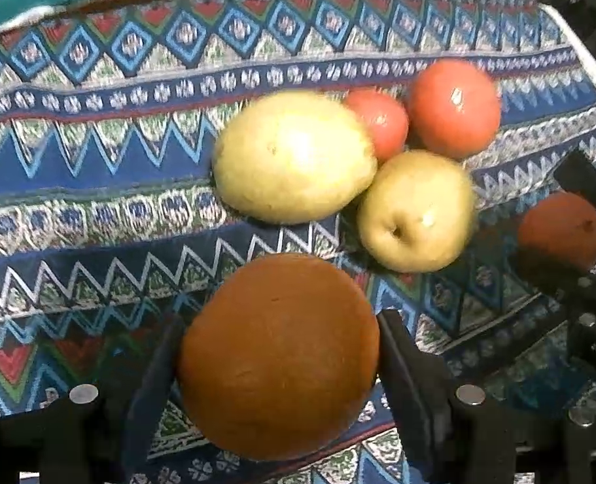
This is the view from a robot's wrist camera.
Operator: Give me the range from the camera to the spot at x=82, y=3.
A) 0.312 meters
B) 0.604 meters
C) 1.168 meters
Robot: A
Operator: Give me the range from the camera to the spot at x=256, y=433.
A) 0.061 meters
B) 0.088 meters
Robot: B
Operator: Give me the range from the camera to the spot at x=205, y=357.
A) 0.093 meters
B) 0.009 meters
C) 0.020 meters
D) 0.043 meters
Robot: A
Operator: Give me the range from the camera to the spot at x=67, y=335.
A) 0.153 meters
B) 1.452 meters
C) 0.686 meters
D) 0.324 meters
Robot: A
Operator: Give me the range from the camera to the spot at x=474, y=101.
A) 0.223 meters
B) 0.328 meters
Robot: A
